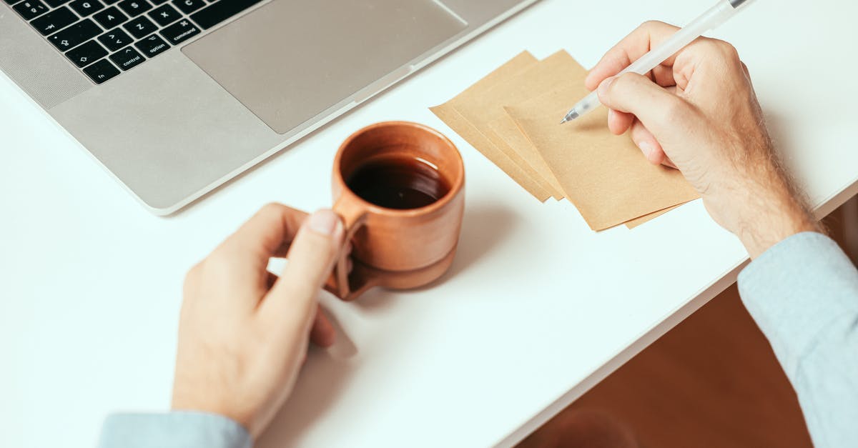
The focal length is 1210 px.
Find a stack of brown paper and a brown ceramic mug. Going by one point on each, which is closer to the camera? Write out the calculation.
Stack of brown paper: pixel (562, 149), depth ≈ 74.9 cm
Brown ceramic mug: pixel (396, 207), depth ≈ 65.6 cm
Depths: 65.6 < 74.9
Closer: brown ceramic mug
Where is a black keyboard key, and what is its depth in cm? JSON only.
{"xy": [74, 34], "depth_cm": 77.1}
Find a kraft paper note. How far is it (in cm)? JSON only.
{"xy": [596, 161], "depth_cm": 74.7}
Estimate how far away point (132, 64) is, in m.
0.770
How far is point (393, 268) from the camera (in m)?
0.655
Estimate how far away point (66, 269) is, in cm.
69.2
